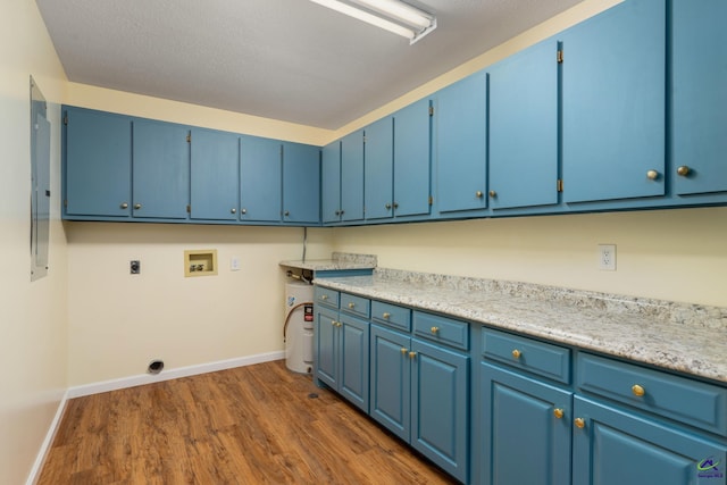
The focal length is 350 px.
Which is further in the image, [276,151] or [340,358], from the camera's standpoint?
[276,151]

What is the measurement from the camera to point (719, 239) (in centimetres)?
140

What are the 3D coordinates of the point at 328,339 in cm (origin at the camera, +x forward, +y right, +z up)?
(283, -28, -78)

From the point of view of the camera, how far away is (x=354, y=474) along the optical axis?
6.30 ft

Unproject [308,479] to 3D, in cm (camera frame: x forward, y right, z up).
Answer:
(188, -29, -127)

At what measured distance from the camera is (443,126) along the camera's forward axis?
220 centimetres

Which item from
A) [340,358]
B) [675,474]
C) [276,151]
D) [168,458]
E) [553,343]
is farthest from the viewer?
[276,151]

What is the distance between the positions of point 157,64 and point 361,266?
2263 millimetres

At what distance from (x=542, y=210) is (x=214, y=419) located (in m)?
2.53

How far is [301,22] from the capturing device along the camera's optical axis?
2.04 meters

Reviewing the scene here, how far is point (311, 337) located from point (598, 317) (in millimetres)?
2371

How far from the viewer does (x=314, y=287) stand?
3057mm

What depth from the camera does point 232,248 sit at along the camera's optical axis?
351cm

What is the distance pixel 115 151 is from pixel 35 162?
3.03 ft

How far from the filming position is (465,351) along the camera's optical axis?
67.4 inches

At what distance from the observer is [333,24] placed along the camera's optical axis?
207cm

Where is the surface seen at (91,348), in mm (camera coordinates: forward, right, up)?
(2906, -2242, -871)

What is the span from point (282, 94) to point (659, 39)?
258cm

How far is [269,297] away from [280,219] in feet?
2.84

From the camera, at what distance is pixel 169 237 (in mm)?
3207

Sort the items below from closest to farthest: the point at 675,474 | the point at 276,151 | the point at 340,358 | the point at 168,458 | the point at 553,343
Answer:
the point at 675,474
the point at 553,343
the point at 168,458
the point at 340,358
the point at 276,151

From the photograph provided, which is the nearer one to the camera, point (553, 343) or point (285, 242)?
point (553, 343)

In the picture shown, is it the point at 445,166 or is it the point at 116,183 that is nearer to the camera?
the point at 445,166
